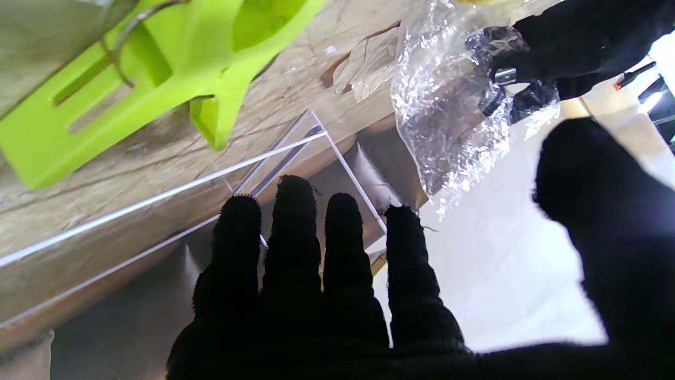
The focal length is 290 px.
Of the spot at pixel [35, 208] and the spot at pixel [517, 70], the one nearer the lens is the spot at pixel [35, 208].
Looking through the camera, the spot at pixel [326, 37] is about 19.7 cm away.
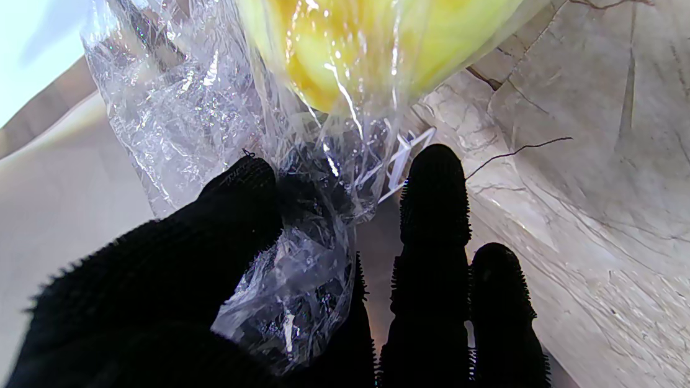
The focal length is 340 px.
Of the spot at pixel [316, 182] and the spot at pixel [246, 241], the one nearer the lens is the spot at pixel [246, 241].
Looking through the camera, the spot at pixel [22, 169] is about 86.7 cm away.
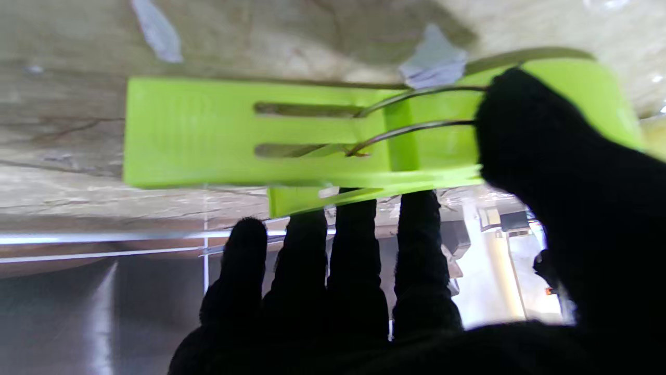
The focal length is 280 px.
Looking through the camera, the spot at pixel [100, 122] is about 9.3 cm away.
